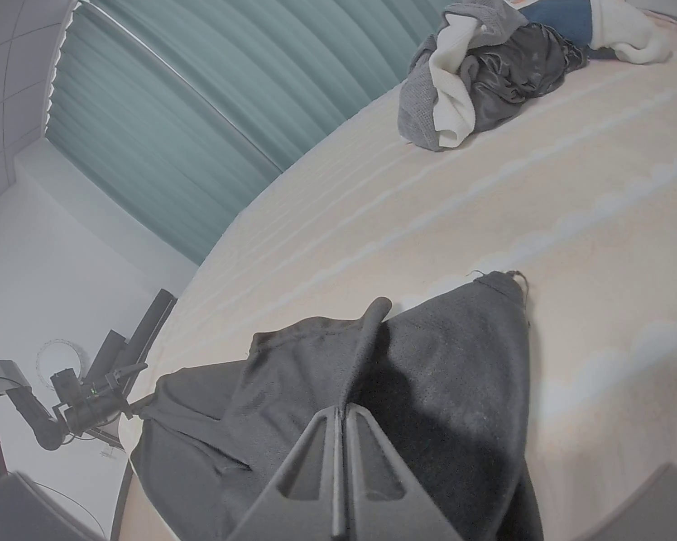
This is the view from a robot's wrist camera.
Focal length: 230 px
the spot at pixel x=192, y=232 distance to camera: 2.14 metres
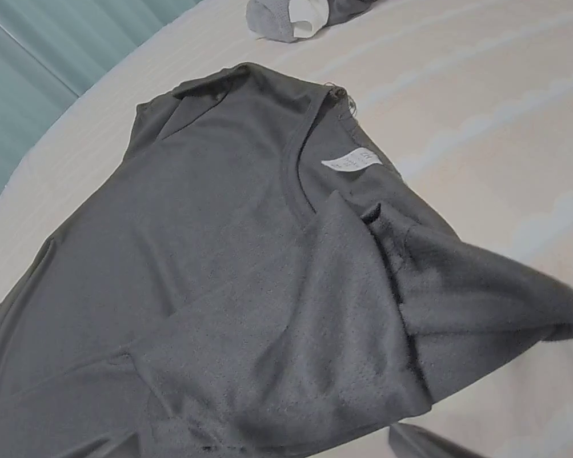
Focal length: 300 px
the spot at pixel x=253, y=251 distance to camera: 0.18 metres
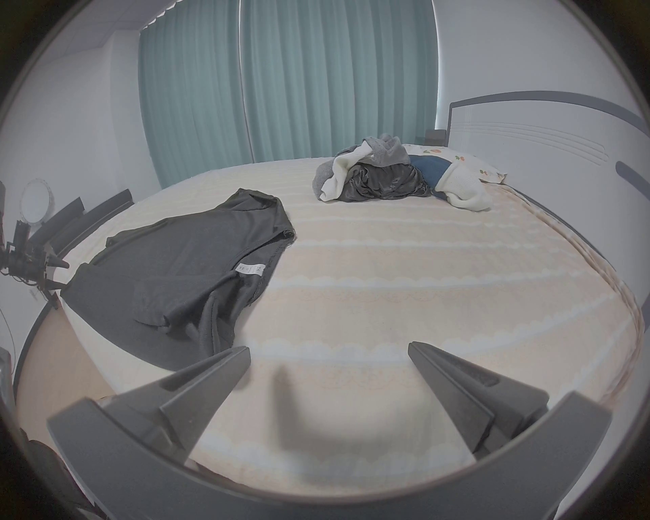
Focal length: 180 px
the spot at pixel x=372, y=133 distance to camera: 1.31 metres
